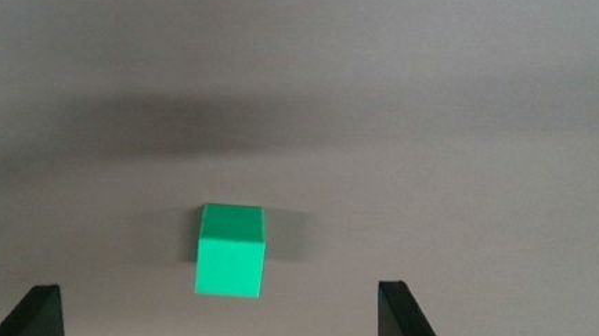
[INFO] breadth of the green cube at (233, 228): 3.6 cm
[INFO] depth of the green cube at (233, 228): 29.6 cm
